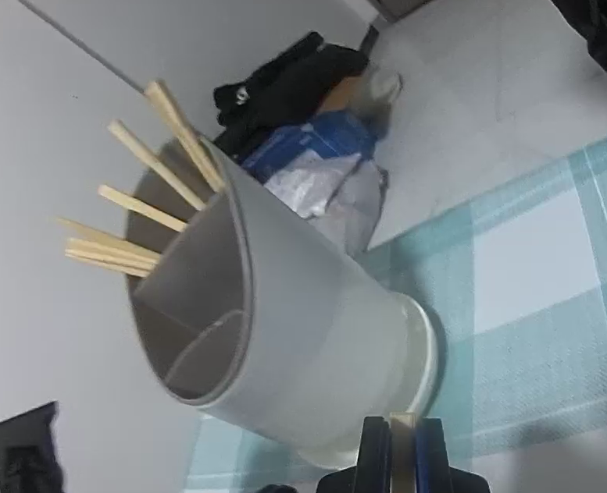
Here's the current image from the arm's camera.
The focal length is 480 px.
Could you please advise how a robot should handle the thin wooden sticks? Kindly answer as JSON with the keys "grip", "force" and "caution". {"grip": "pinch one stick near its exposed end", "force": "gentle but firm", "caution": "move along the stick's length and avoid tipping the container"}
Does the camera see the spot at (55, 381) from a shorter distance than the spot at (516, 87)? yes
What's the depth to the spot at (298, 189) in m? 1.36m
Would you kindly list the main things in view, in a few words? Utensil holder, wooden sticks, checked cloth, pile of bags, black gripper
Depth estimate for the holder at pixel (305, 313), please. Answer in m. 0.21m
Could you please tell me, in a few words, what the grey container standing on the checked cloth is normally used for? Holding chopsticks or utensils
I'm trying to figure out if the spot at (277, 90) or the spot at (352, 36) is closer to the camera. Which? the spot at (277, 90)
